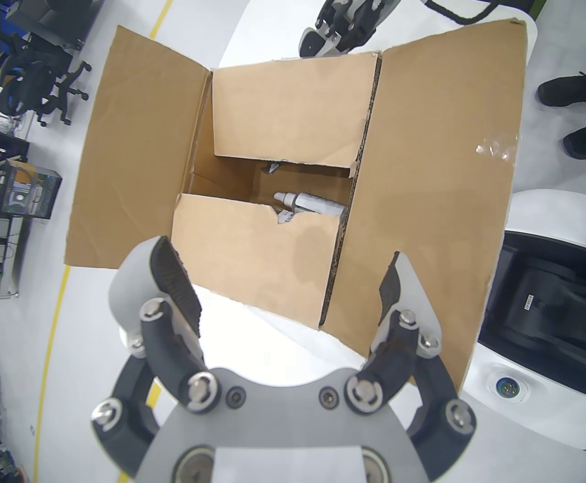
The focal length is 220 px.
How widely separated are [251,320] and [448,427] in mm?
411

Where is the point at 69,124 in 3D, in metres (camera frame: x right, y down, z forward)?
(-2.229, -1.231, 2.077)

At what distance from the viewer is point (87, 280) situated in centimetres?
174.7

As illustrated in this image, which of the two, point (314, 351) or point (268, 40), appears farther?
point (268, 40)

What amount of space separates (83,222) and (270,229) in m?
0.224

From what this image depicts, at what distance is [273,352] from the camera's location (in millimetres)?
420

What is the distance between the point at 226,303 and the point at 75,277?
2.199m

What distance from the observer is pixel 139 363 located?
0.240 feet

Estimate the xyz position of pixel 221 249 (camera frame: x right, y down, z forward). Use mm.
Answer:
(-82, 8, 285)

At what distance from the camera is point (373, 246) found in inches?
8.18

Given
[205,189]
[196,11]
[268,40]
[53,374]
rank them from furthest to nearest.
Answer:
[53,374] > [196,11] > [268,40] > [205,189]

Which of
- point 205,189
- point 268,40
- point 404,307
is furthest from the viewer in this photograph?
point 268,40

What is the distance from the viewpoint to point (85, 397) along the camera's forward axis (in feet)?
5.488

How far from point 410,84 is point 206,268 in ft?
1.009

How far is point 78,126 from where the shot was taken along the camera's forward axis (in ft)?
6.590

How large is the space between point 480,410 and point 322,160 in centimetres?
76.4

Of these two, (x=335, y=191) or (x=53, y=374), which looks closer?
(x=335, y=191)

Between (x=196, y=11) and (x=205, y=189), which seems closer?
(x=205, y=189)

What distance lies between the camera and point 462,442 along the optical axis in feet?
0.192

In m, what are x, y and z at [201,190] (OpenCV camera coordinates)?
(-0.131, -0.084, 0.341)

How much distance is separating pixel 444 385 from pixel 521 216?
688 millimetres

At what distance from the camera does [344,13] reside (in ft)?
0.709

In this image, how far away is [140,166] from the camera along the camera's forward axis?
274 millimetres
